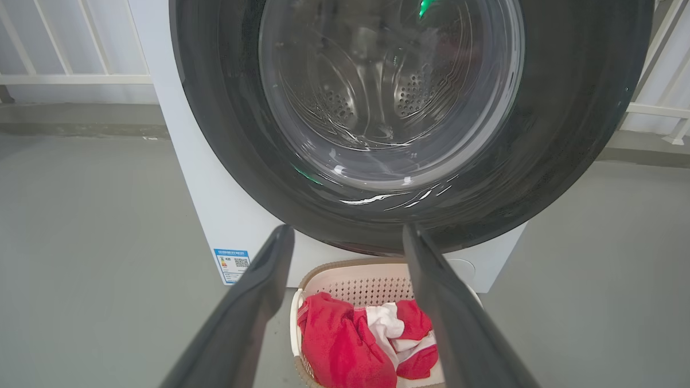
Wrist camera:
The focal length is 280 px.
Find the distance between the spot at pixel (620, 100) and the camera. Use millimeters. 288
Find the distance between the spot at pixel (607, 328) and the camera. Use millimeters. 581
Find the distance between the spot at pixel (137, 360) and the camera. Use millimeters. 441
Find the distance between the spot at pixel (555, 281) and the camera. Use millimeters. 677
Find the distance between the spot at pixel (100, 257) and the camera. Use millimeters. 584
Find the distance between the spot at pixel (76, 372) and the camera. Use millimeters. 412
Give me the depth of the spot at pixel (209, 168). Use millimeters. 430
